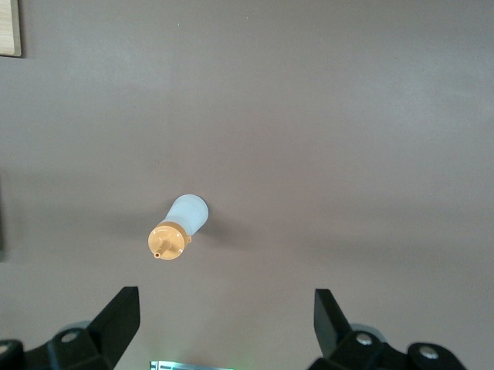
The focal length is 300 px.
Right now, the bottle located at [179, 227] is 28.5 cm from the gripper tips.
